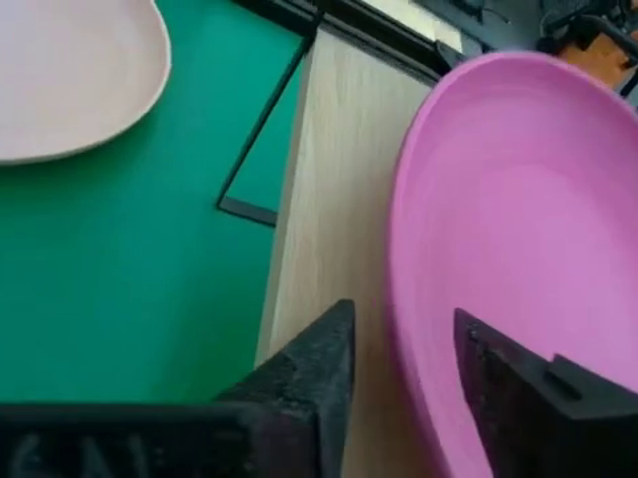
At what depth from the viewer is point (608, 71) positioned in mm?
2256

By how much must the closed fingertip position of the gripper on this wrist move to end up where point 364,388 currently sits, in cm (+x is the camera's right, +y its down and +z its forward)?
(-0.9, 1.9, 0.1)

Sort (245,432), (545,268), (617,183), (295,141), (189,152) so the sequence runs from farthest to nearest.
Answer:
(189,152), (617,183), (545,268), (295,141), (245,432)

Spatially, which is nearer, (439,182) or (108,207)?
(439,182)

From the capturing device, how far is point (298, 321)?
0.106 m

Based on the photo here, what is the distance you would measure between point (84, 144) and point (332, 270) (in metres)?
0.180

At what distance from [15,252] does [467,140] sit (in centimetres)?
20.8

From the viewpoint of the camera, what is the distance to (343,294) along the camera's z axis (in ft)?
0.380

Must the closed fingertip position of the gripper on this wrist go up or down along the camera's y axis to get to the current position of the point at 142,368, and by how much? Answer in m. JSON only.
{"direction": "down", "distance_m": 0.043}

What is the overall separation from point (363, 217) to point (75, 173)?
0.587 ft

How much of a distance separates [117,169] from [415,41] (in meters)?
0.309

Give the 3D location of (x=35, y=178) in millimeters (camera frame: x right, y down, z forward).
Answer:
(-142, -30, 228)

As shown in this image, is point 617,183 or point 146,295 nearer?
point 617,183

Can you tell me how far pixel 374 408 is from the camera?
108 millimetres

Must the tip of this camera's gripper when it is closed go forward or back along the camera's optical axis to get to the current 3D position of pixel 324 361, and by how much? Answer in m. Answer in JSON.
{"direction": "back", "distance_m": 0.035}

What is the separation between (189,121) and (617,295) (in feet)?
0.837

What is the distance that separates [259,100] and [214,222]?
0.343ft

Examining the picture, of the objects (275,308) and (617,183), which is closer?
(275,308)

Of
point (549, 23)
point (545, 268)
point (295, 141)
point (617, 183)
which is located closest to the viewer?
point (295, 141)

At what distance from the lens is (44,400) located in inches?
7.67

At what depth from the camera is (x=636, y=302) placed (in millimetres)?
178

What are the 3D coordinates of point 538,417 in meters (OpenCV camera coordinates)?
(0.032, 0.026, 0.060)

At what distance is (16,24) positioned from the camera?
25.2 centimetres

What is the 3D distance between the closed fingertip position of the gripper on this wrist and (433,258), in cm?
3.9

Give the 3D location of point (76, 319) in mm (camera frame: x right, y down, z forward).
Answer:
(-113, 38, 211)

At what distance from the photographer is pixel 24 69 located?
0.245 m

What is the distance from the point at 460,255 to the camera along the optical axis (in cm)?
14.8
